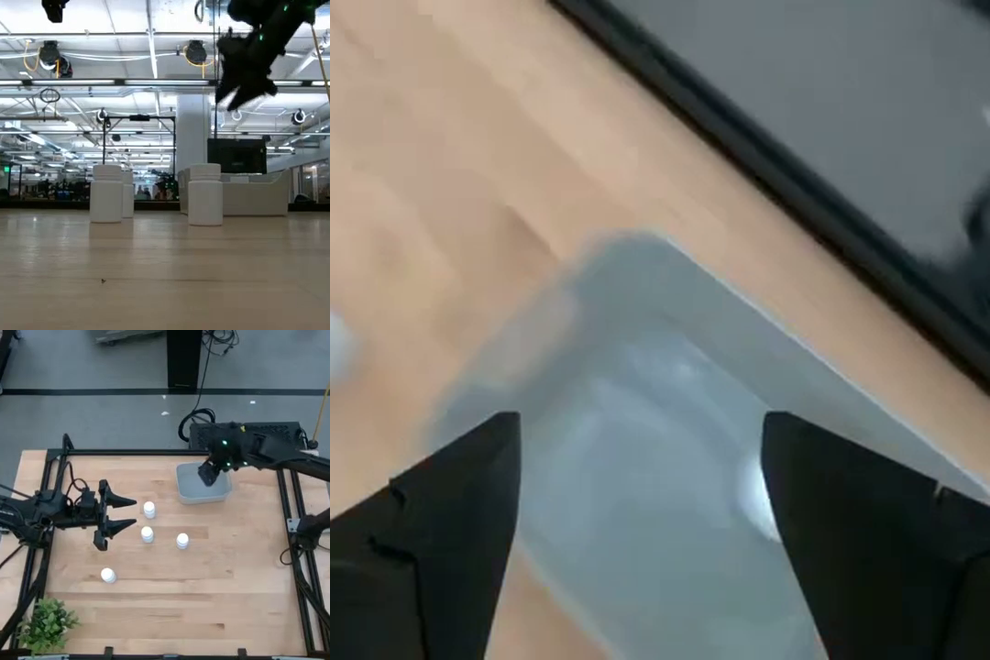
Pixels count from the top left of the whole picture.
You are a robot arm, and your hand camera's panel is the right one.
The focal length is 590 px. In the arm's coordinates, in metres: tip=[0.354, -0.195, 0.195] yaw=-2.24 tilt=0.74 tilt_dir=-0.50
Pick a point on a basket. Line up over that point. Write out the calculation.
Basket: at (633, 422)
Where the gripper would land: (663, 512)
Error right in the picture ≈ -0.013 m
Error up in the picture ≈ 0.044 m
Picture right, in the arm's axes = (cos(yaw), sin(yaw)) = (cos(-2.24), sin(-2.24)) = (-0.620, -0.784)
Picture up, in the arm's axes = (-sin(yaw), cos(yaw)) = (0.784, -0.620)
Move = error right * picture right + error up * picture up = -0.013 * (-0.620, -0.784) + 0.044 * (0.784, -0.620) = (0.043, -0.017) m
New position = tip + move = (0.354, -0.195) + (0.043, -0.017) = (0.397, -0.212) m
Distance to move = sqrt(0.043^2 + (-0.017)^2) = 0.046 m
Lined up before moving (within 0.02 m)? 0.046 >= 0.02, so no
